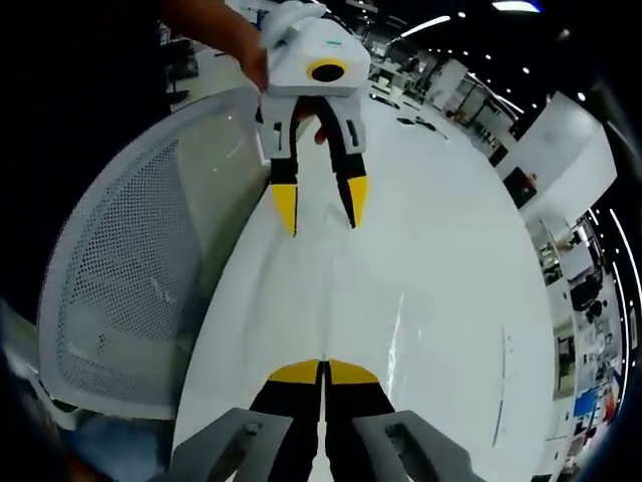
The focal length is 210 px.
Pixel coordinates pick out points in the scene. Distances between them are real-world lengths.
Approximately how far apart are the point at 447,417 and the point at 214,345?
35.6 centimetres

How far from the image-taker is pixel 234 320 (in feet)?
0.713

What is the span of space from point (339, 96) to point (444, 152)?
0.817 meters

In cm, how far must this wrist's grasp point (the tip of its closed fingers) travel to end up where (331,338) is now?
12.0

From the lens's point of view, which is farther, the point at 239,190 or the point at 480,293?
the point at 480,293

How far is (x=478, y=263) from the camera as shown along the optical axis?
0.407 m

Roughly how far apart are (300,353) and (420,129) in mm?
996

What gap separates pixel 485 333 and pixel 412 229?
26.9 cm

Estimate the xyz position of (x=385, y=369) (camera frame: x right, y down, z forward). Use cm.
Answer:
(8.3, 14.4, 23.9)

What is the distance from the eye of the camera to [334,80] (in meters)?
0.118

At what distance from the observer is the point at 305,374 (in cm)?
8.8

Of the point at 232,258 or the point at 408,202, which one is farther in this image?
the point at 408,202

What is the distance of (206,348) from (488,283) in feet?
1.834

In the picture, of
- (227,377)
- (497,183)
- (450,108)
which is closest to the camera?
(227,377)

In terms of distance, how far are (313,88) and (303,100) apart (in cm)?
2.9

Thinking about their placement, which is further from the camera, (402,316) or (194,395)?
(402,316)

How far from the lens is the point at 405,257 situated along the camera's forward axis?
1.102 feet

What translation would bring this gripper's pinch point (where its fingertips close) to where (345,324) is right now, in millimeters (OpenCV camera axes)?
(18, 28, 126)

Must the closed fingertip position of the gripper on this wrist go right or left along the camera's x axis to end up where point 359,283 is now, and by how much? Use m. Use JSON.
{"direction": "right", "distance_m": 0.041}

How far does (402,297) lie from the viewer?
297 millimetres

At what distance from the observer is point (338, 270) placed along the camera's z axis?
0.287m

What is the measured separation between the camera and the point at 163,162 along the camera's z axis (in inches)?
6.34

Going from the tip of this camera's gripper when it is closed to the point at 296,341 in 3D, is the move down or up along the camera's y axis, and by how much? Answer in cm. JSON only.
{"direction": "down", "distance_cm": 4.0}

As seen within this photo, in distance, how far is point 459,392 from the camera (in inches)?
9.63

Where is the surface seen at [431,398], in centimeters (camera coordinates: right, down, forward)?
(16.3, 20.7, 23.1)

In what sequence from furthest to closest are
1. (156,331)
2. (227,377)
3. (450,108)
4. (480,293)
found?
(450,108) > (480,293) > (227,377) > (156,331)

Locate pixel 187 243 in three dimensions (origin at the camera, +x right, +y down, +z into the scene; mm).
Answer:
(-152, -17, 204)
